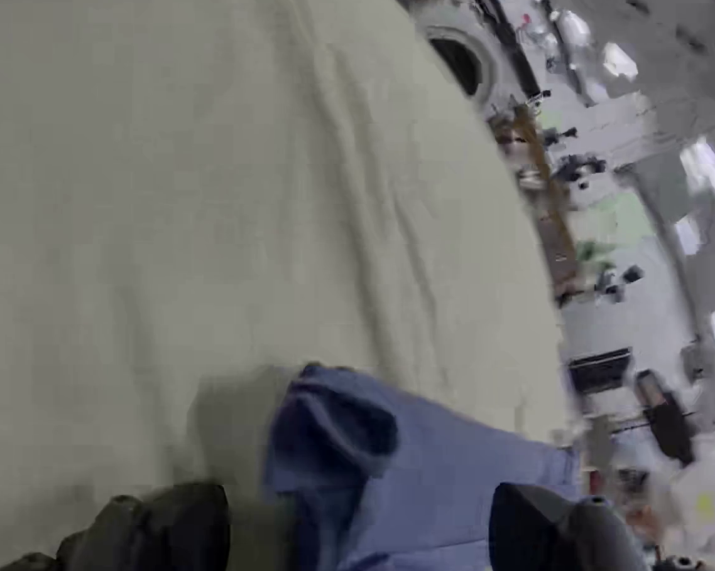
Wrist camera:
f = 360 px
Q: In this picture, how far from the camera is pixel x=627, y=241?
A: Around 419 centimetres.
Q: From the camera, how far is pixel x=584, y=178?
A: Around 389 centimetres.
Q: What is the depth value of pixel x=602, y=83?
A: Around 569 centimetres.
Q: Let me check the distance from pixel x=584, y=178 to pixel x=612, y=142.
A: Around 276 centimetres.
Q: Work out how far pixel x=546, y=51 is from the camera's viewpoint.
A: Around 580 centimetres.
